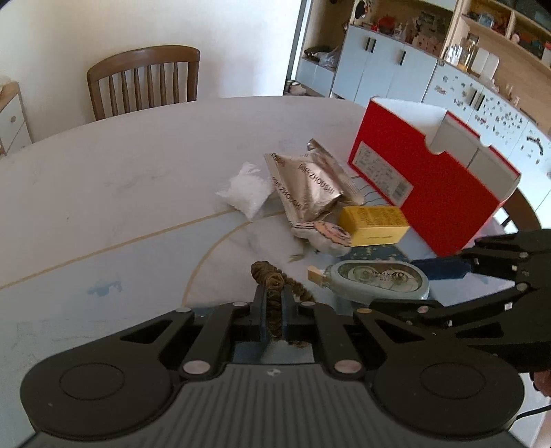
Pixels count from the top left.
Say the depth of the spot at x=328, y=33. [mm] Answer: The depth is 2346 mm.
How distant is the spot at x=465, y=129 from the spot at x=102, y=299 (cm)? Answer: About 62.7 cm.
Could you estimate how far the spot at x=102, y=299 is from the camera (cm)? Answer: Estimated at 17.6 cm.
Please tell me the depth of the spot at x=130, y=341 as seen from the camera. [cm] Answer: About 7.2 cm from the camera.
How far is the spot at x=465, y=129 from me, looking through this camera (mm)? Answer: About 381 mm.
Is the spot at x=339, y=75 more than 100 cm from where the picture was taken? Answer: yes
